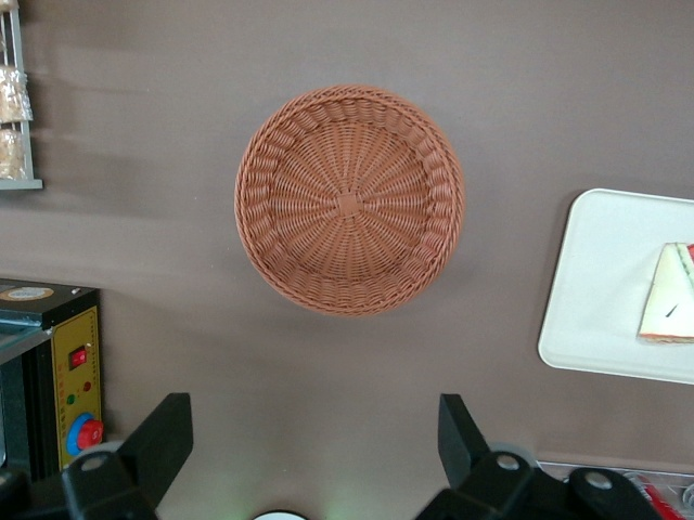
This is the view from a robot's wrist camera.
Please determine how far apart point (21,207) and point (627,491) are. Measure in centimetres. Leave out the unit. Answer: 75.4
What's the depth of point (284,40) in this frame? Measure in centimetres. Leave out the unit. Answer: 54.5
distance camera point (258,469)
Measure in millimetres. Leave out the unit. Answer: 688
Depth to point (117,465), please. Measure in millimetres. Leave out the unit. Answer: 106
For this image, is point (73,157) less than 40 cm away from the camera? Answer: no
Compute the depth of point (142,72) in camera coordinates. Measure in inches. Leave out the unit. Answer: 22.0
